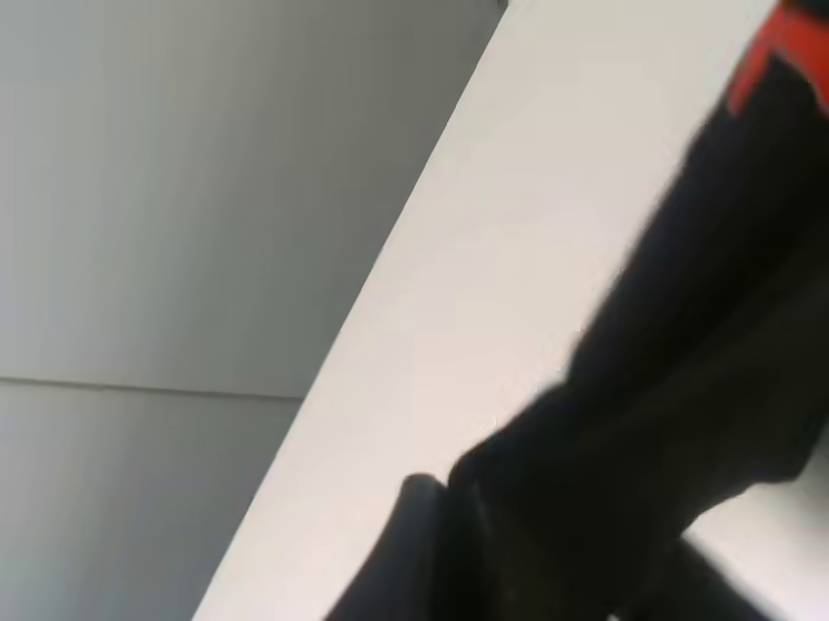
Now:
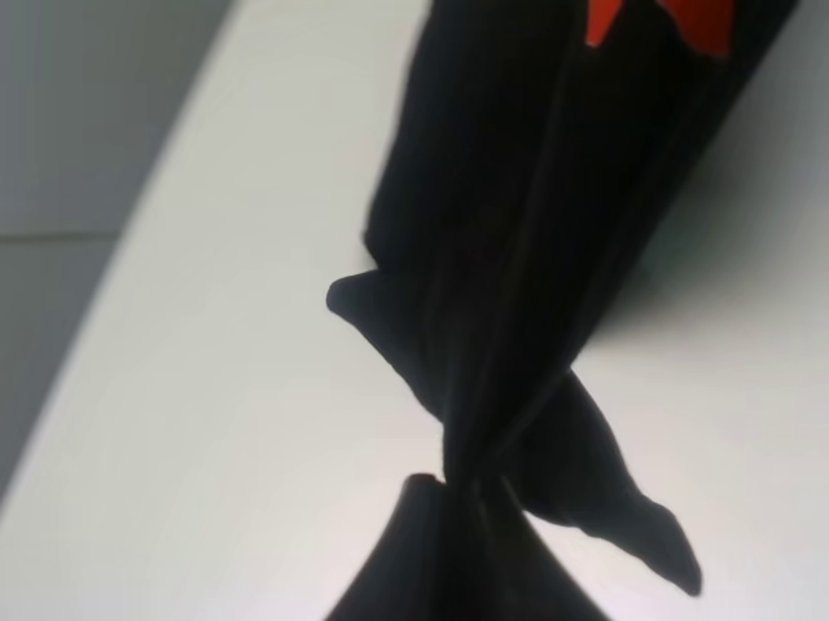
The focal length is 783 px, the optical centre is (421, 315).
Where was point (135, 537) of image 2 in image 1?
out of view
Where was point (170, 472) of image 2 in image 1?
[280, 601]
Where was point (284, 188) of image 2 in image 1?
[416, 341]
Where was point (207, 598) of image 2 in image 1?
out of view
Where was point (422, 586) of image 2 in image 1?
on the gripper
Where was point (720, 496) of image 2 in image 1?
out of view
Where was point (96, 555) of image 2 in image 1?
out of view
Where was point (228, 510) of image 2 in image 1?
out of view
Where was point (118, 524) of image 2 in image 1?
out of view
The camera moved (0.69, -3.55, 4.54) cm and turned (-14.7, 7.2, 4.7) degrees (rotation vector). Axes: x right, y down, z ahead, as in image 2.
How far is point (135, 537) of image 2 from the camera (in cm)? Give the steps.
Match in image 1: out of view, so can't triangulate
Depth ~ 50.4 cm
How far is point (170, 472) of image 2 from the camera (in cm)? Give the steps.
Match in image 1: (280, 601)
Lens distortion: small
Corrected for the turn = (280, 601) rotated by (14.7, -7.2, -4.7) degrees = (202, 407)
Shift in y = 407 - 472 = -65 px
Pixels from centre = 407 - 315 = 92 px
Depth = (focal length * move down - pixels from centre * move ahead) / shift = (783 * (-3.55) - 92 * 4.54) / (-65) = (-2779.65 - 417.68) / (-65) = -3197.33 / (-65) = 49.2 cm
